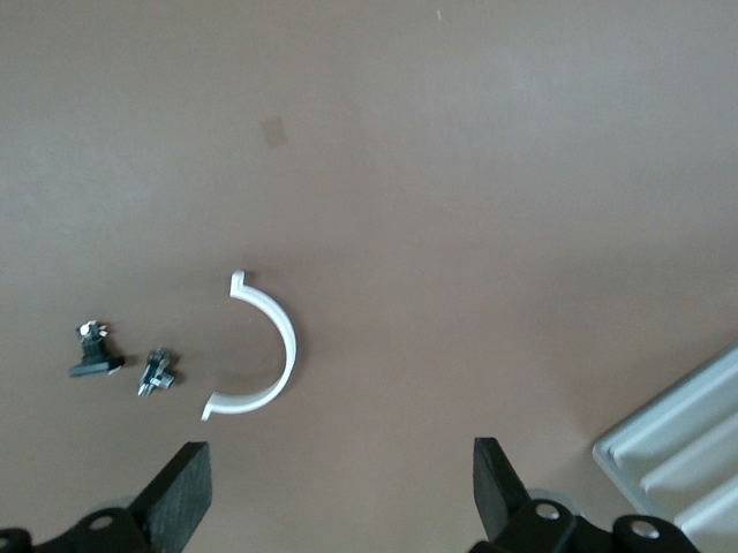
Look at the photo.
Distance between end-effector fingertips and the white curved hook at (224, 403)? In millimetres, please.
444mm
